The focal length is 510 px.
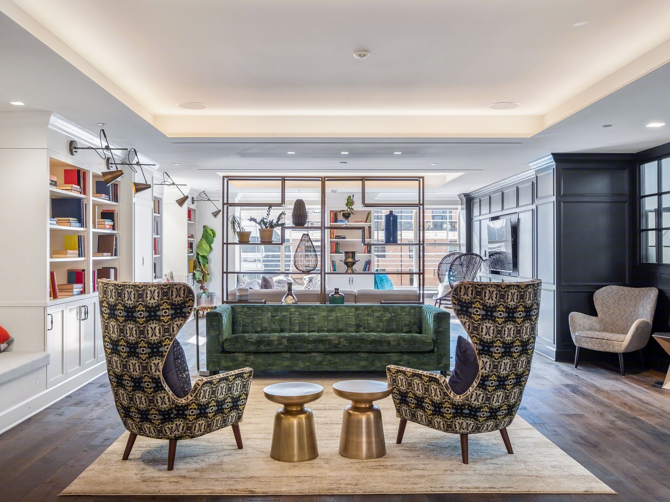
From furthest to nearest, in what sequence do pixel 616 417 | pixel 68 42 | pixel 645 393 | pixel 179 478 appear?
pixel 645 393, pixel 616 417, pixel 68 42, pixel 179 478

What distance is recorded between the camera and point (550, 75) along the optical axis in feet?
13.4

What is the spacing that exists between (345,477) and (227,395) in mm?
824

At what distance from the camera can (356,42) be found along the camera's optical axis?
339cm

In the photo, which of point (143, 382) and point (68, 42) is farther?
point (68, 42)

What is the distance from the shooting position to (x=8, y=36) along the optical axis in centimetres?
269

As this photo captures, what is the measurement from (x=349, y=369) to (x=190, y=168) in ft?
12.5

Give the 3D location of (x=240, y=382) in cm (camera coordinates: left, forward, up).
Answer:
(58, 309, -80)

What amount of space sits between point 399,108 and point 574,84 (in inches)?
61.1

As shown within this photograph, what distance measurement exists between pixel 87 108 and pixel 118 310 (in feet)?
6.91

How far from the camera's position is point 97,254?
5556 mm

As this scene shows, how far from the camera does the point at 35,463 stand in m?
3.05

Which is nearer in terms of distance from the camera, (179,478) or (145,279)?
(179,478)

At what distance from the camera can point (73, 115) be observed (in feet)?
14.1

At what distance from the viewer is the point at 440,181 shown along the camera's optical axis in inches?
366

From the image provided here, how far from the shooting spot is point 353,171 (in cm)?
744

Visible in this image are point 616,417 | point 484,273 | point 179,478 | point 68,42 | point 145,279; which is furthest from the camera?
point 484,273

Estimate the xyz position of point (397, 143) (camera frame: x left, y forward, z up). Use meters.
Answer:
(-0.65, 5.37, 1.13)

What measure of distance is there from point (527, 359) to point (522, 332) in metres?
0.19

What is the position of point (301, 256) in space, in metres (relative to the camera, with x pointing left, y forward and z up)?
(0.37, 5.54, -0.06)

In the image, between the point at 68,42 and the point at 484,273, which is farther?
the point at 484,273

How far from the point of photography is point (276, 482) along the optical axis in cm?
277

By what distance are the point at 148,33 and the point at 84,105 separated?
1.16m
